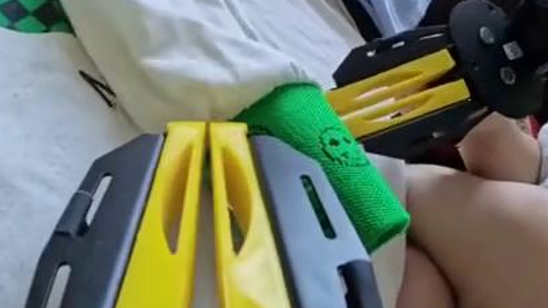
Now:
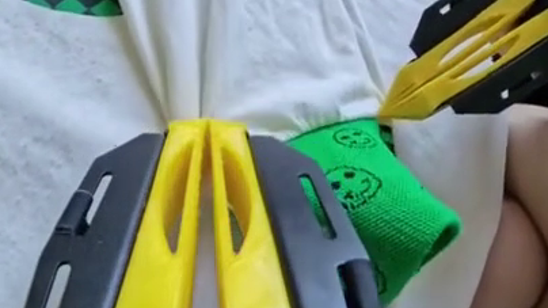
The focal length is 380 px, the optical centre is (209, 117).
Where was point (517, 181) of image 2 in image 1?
[419, 230]
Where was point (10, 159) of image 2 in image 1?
out of view
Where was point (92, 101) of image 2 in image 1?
[5, 116]
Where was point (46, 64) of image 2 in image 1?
out of view
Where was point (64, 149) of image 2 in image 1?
out of view
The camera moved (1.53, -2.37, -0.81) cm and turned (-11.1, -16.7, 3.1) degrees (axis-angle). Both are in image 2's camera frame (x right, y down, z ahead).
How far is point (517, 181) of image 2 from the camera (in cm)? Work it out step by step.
In image 1: (419, 230)
Lens distortion: too large to triangulate
Estimated depth ≈ 29.8 cm
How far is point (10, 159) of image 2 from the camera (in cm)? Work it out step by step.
In image 1: out of view, so can't triangulate
Estimated depth ≈ 17.9 cm
